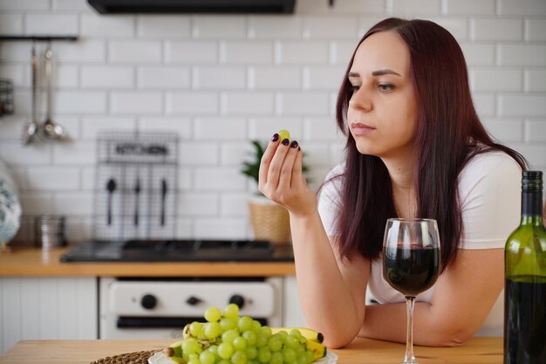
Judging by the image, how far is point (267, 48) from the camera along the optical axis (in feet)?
9.98

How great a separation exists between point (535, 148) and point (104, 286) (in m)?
1.96

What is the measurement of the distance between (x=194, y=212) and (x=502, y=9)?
5.38ft

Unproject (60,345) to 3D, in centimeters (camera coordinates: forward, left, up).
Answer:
(133, 41, -32)

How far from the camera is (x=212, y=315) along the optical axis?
1.02 metres

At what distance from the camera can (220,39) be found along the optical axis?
9.97 feet

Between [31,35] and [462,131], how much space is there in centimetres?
214

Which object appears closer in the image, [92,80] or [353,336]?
[353,336]

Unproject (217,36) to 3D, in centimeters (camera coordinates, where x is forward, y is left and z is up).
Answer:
(304, 24, 64)

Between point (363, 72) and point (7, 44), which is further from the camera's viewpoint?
point (7, 44)

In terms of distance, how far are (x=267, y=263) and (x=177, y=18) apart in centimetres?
120

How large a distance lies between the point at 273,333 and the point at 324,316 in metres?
0.36

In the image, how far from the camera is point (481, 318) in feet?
4.65

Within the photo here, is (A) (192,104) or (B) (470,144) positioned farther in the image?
(A) (192,104)

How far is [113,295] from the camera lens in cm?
247

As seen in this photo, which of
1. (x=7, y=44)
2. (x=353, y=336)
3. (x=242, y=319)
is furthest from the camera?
(x=7, y=44)

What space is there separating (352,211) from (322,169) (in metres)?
1.45

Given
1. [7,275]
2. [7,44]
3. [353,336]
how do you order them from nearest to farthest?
[353,336] < [7,275] < [7,44]

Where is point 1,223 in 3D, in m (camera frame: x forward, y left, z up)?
(2.84, 1.12, -0.17)

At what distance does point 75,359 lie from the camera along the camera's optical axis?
1235 mm

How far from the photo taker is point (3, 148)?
9.97 feet

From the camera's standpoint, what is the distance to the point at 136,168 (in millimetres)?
3090

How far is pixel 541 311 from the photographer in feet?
3.17
